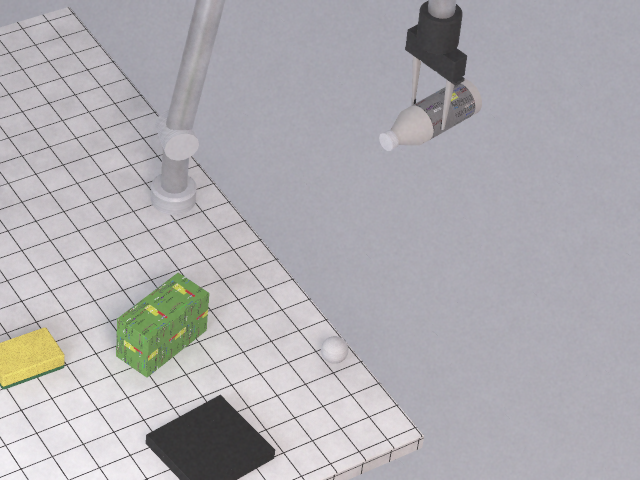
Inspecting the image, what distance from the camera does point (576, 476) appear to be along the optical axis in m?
4.16

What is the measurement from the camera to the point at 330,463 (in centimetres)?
297.9

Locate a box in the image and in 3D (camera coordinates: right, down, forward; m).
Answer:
(210, 443), at (-0.151, 0.280, 2.958)

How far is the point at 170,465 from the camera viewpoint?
293.8 cm

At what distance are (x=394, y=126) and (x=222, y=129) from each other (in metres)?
1.50

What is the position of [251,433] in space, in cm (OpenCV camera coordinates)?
(-9.5, 26.8, 297.8)

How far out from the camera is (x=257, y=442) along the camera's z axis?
9.735 ft

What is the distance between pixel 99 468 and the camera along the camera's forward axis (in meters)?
2.94

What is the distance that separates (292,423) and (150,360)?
0.22 m

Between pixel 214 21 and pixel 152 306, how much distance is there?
418 millimetres

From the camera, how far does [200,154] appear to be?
15.524 ft

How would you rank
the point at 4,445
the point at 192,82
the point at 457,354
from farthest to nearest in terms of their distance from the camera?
the point at 457,354 > the point at 192,82 > the point at 4,445

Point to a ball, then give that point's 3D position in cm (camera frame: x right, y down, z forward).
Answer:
(334,349), at (2.1, 15.7, 308.8)

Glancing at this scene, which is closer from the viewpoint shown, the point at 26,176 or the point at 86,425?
the point at 86,425

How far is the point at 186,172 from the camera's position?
10.752 feet

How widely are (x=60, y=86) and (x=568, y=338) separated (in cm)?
138.9

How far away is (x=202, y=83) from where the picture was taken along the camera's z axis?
124.40 inches

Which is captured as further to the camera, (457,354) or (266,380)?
(457,354)

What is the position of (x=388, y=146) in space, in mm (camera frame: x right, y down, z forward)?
(106, -145, 3328)
